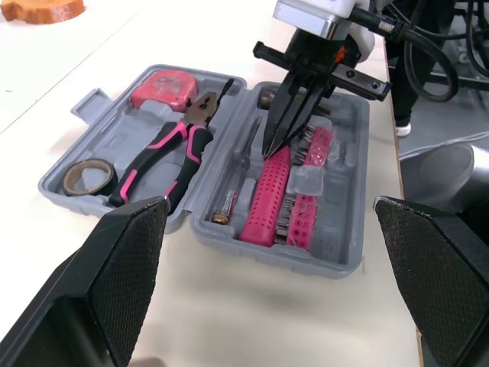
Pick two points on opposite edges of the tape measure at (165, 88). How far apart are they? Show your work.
Actual span ≈ 6.1 cm
Edge pixels: (139, 86), (196, 92)
Apparent span = sqrt((196 - 139)^2 + (92 - 86)^2) = 57 px
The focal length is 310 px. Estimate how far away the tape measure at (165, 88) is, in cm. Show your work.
Distance = focal length * actual span / apparent span = 310 * 6.1 / 57 = 33.2 cm
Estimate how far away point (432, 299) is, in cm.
7.2
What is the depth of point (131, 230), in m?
0.073
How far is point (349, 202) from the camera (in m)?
0.239
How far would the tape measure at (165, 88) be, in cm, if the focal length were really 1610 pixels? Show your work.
Distance = focal length * actual span / apparent span = 1610 * 6.1 / 57 = 172.3 cm
